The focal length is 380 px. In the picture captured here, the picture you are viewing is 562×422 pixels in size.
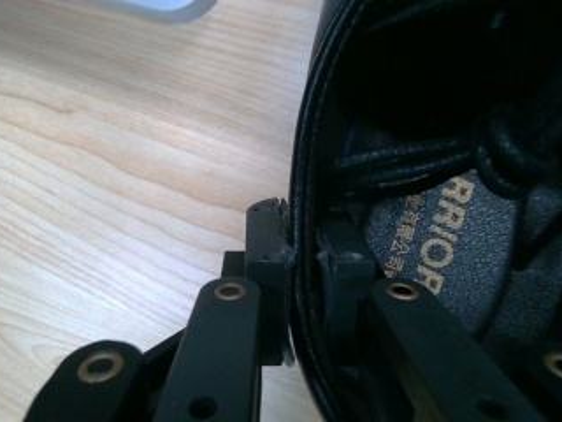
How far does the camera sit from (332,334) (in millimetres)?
80

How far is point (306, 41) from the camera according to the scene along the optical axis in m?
0.160

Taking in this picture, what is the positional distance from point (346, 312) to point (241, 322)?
0.081 ft

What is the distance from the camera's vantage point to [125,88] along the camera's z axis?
0.178 m

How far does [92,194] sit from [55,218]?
2.6cm

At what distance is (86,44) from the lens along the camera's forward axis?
18.0 cm

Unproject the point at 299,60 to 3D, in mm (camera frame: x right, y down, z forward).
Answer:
(8, -63, 161)

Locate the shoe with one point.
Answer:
(453,218)

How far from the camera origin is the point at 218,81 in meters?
0.169

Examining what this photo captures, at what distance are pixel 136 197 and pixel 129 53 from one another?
6.8 cm

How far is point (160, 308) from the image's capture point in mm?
184

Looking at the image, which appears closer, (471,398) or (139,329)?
(471,398)

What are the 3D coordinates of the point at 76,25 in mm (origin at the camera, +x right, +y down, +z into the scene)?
(-100, -91, 180)

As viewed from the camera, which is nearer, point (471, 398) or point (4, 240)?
point (471, 398)

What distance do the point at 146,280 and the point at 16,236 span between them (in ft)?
0.264

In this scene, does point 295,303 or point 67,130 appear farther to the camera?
point 67,130

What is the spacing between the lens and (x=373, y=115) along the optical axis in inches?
5.72

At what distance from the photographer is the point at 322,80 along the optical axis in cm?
7.6
